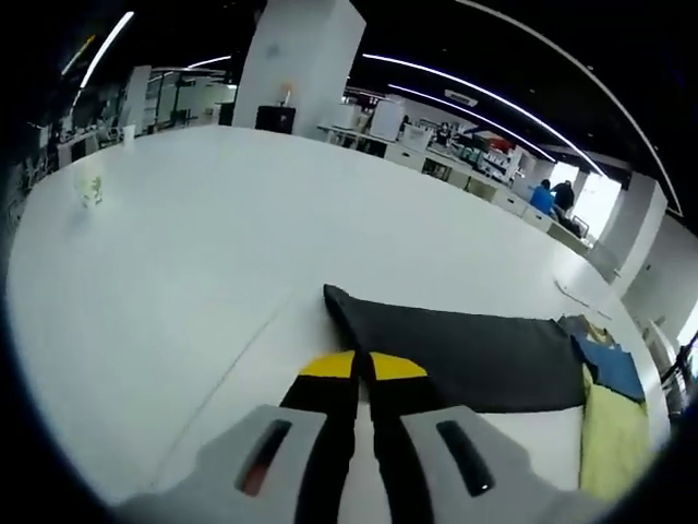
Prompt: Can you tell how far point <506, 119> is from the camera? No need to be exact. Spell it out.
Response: four hundred twelve centimetres

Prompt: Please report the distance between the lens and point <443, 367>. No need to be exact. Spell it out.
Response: fifteen centimetres

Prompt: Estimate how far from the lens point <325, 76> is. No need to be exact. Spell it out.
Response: one hundred eighty centimetres

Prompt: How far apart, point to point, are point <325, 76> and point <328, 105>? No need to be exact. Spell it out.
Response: thirty-three centimetres

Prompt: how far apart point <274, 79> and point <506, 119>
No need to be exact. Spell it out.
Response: five hundred forty-one centimetres

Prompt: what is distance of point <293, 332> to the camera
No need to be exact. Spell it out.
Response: fifteen centimetres

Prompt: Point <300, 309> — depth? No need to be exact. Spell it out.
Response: seventeen centimetres

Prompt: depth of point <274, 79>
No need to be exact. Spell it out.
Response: one hundred sixty-six centimetres

